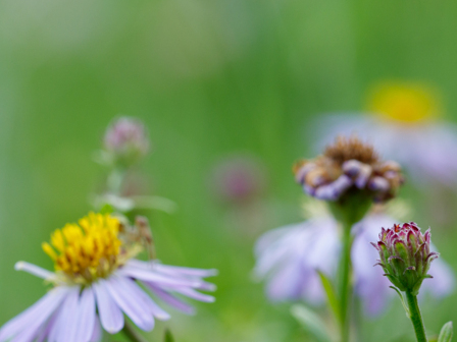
the blurred purple flower at (322, 255) distance to camera:
25.2 centimetres
range to the spot at pixel (80, 274):
22.7 centimetres
the spot at pixel (83, 237) distance from viewpoint:
23.0 centimetres
measured depth of the spot at pixel (147, 281):
22.5 centimetres
the spot at pixel (130, 301) distance to camera:
21.7 centimetres
